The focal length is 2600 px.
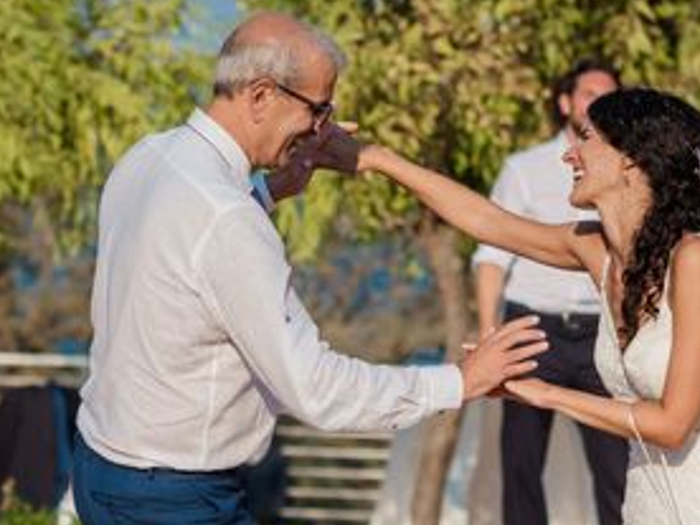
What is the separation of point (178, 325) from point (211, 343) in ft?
0.25

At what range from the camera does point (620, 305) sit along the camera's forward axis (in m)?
5.51

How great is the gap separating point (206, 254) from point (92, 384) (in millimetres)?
462

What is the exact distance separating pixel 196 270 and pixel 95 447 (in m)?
0.48

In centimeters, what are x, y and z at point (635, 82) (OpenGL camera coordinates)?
(151, 95, -1382)

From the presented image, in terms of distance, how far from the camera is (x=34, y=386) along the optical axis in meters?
16.1

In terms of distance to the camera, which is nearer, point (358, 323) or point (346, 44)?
point (346, 44)

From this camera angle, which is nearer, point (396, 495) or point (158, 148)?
point (158, 148)

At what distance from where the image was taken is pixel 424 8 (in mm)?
13612

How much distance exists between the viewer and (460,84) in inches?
529

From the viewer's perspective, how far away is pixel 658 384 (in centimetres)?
545

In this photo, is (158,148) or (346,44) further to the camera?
(346,44)

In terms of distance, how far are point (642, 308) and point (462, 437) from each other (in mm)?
9515

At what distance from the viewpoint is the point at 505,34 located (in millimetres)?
13669

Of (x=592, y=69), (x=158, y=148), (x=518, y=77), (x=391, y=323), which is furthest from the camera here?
(x=391, y=323)

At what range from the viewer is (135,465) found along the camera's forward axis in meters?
5.05

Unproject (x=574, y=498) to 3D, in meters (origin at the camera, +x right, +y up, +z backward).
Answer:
(1.16, -1.22, -13.45)

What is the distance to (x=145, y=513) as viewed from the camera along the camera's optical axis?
5.04 meters

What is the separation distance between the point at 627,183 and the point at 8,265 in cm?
2759

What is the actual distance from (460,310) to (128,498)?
8.92 m

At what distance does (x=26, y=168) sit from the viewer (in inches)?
550

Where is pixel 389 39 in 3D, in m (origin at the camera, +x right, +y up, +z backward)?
(0.21, 1.19, -13.91)

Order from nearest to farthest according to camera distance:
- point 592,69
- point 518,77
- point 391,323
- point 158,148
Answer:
point 158,148
point 592,69
point 518,77
point 391,323
